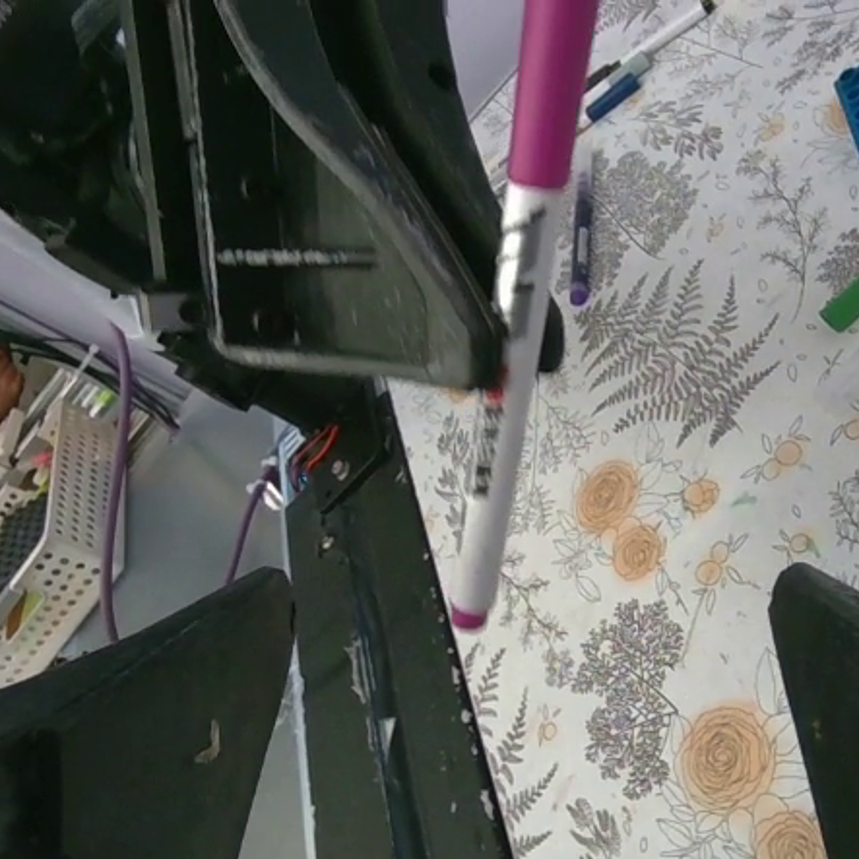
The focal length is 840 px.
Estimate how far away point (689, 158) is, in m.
0.500
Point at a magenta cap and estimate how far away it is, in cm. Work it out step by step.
Position in the image: (549, 37)
Endpoints: (517, 88), (582, 96)
Apparent size = sqrt((582 - 517)^2 + (96 - 88)^2) = 65 px
True size: about 1.0 cm
Distance from the camera = focal length * true size / apparent size = 840 * 1.0 / 65 = 12.9 cm
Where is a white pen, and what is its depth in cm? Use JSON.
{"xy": [520, 295], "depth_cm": 14.7}
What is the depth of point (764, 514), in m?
0.352
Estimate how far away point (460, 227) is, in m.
0.169
